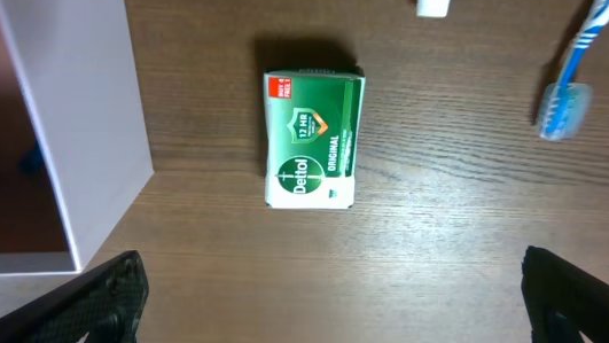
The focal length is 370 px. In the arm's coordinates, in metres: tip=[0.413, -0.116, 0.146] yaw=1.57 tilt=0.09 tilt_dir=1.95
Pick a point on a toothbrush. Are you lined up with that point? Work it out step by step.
Toothbrush: at (569, 95)
Spot straight below the gripper: (307, 111)
Gap right in the image ≈ 0.163 m
Gap up in the image ≈ 0.003 m
Image right, in the arm's axes = (cos(yaw), sin(yaw)) = (cos(1.57), sin(1.57)) = (0.001, 1.000)
Image up, in the arm's axes = (-sin(yaw), cos(yaw)) = (-1.000, 0.001)
Move = gap right × image right + gap up × image up = 0.163 × (0.001, 1.000) + 0.003 × (-1.000, 0.001) = (-0.003, 0.163) m
Goal = tip + move = (0.413, -0.116) + (-0.003, 0.163) = (0.410, 0.047) m
Distance to move = √((-0.003)² + 0.163²) = 0.163 m
Lined up (within 0.02 m)? 0.163 ≥ 0.02, so no
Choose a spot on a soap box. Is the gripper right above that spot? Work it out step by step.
Soap box: at (313, 96)
Spot straight below the gripper: (307, 111)
Gap right in the image ≈ 0.003 m
Gap up in the image ≈ 0.008 m
Image right, in the arm's axes = (cos(yaw), sin(yaw)) = (cos(1.57), sin(1.57)) = (0.001, 1.000)
Image up, in the arm's axes = (-sin(yaw), cos(yaw)) = (-1.000, 0.001)
Move = gap right × image right + gap up × image up = 0.003 × (0.001, 1.000) + 0.008 × (-1.000, 0.001) = (-0.008, 0.003) m
Goal = tip + move = (0.413, -0.116) + (-0.008, 0.003) = (0.405, -0.113) m
Distance to move = √((-0.008)² + 0.003²) = 0.009 m
Lined up (within 0.02 m)? 0.009 < 0.02, so yes
